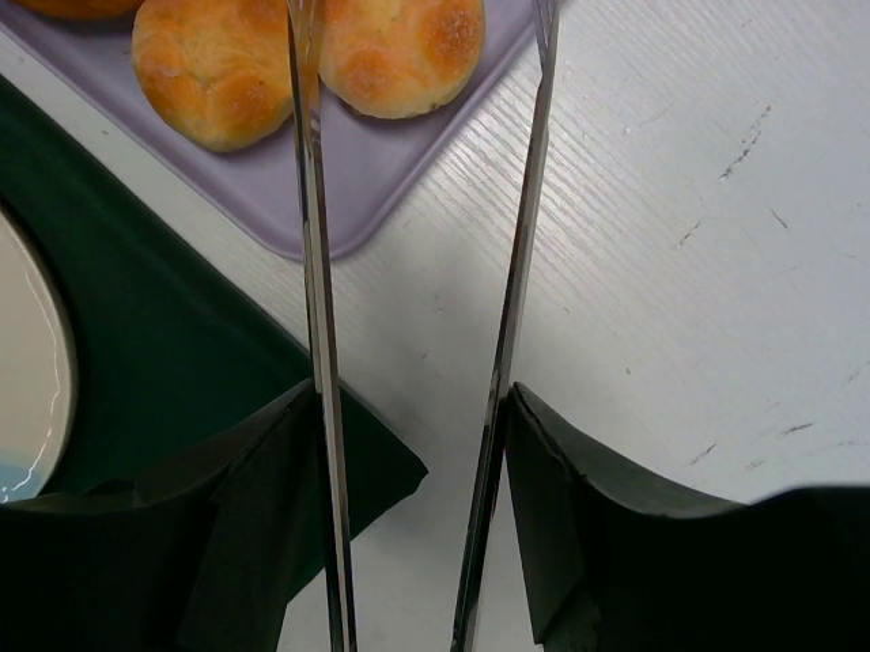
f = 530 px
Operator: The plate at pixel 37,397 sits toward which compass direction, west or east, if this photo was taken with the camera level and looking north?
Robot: west
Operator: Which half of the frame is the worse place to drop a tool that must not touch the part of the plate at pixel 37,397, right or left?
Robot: left
